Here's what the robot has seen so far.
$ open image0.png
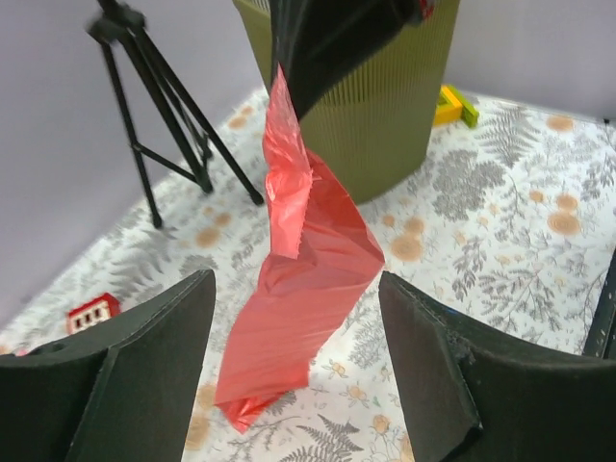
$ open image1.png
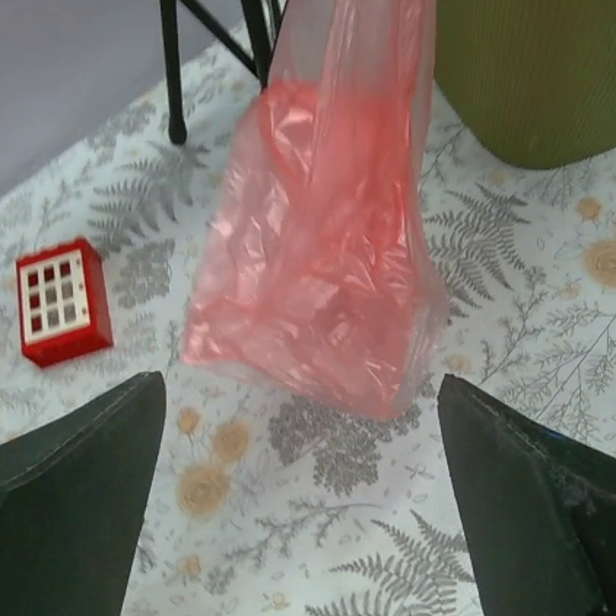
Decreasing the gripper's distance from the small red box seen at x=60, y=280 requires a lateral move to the left.
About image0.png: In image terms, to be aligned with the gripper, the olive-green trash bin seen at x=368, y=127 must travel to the left.
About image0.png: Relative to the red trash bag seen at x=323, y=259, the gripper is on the left.
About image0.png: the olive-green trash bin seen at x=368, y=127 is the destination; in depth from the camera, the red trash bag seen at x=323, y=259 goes farther
